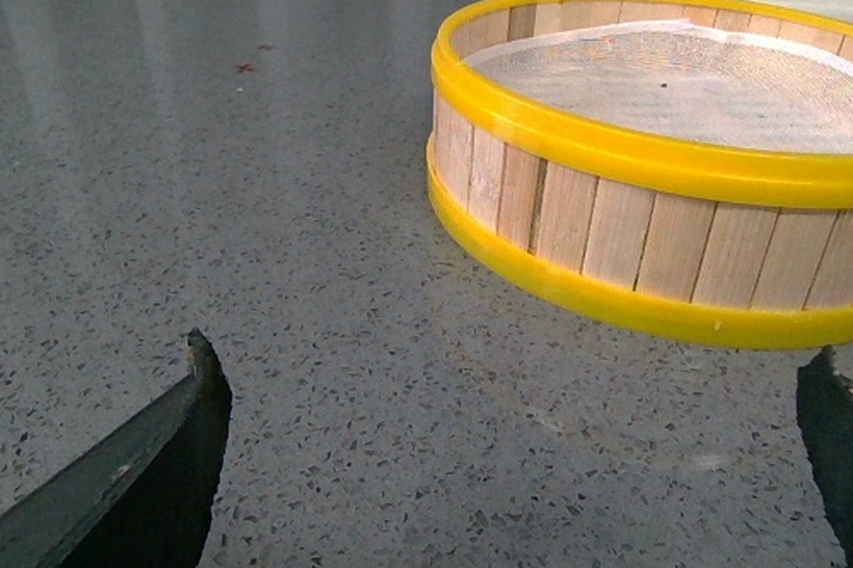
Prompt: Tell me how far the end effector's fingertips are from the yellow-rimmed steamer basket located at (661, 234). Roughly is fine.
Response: About 122 mm.

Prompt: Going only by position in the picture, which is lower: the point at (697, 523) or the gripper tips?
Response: The point at (697, 523).

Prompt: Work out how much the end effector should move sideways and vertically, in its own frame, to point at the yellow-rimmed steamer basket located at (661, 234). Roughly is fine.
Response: 57 mm right and 32 mm down.

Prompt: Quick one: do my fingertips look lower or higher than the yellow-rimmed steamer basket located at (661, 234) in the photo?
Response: Lower.

